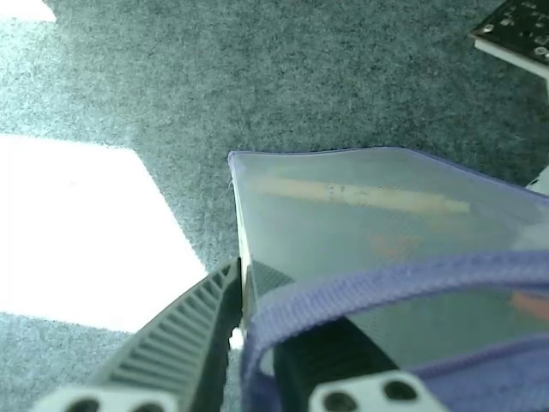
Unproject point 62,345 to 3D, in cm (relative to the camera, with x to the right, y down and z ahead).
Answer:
(-15.2, 10.0, 28.0)

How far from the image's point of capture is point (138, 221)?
11.36 inches

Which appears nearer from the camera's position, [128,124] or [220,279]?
[220,279]

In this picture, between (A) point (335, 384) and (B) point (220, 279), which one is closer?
(A) point (335, 384)

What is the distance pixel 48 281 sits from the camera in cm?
28.6

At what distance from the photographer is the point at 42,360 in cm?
28.0

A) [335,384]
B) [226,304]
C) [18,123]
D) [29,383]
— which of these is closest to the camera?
[335,384]

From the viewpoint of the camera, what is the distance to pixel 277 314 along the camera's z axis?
96mm

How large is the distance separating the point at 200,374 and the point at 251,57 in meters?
0.266

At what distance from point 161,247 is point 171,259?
0.037 ft

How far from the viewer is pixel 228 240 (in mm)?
286

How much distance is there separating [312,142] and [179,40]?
132mm

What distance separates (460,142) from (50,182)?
0.308 meters

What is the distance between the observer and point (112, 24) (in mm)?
308

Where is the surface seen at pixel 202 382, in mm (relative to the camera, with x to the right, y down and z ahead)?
(-15, 37, 82)

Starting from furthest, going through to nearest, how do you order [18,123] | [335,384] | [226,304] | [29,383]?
[18,123]
[29,383]
[226,304]
[335,384]

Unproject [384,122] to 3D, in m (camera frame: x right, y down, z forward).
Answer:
(0.084, -0.063, 0.292)

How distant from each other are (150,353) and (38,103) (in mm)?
287

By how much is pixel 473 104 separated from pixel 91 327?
0.326 meters

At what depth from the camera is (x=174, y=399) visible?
7.2 cm

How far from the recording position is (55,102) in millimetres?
302

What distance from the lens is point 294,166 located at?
266 mm

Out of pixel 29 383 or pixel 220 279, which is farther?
pixel 29 383
